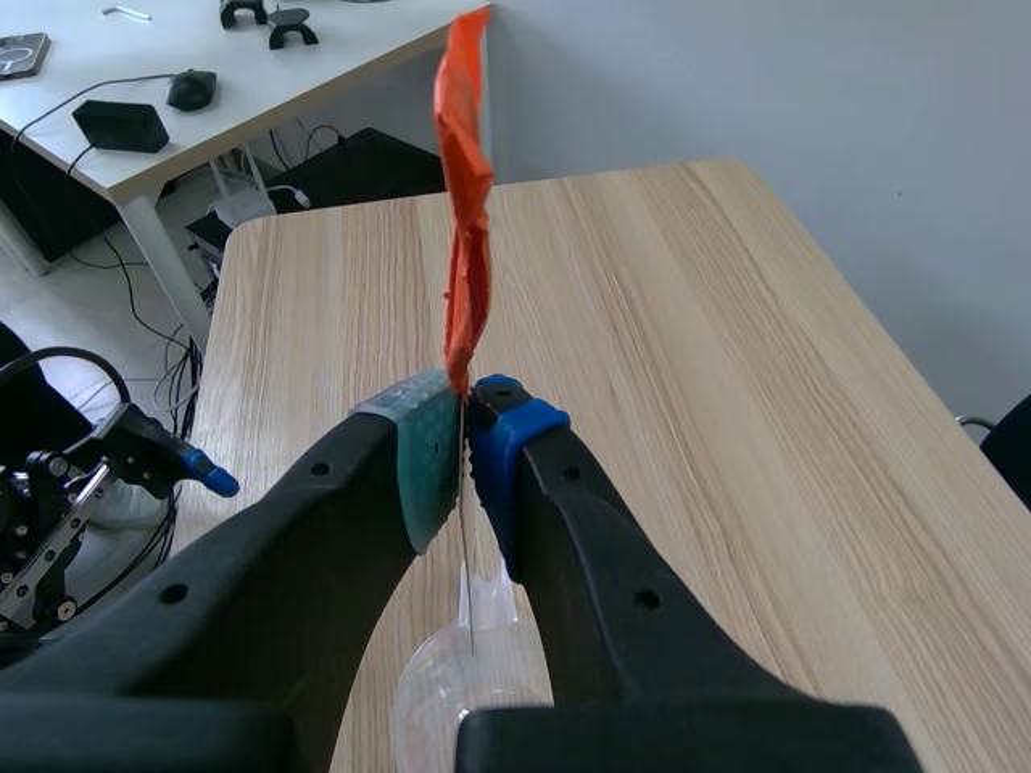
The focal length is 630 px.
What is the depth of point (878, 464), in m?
0.47
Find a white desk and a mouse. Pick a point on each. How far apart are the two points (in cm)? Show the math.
White desk: at (324, 66), depth: about 99.3 cm
Mouse: at (190, 89), depth: about 89.2 cm
Offset in the image plane: about 18.0 cm
Depth offset = 99.3 - 89.2 = 10.1 cm
Distance = sqrt(offset in the image plane^2 + depth offset^2) = sqrt(18.0^2 + 10.1^2) = 20.6 cm
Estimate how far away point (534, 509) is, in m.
0.09
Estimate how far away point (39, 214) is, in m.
1.71
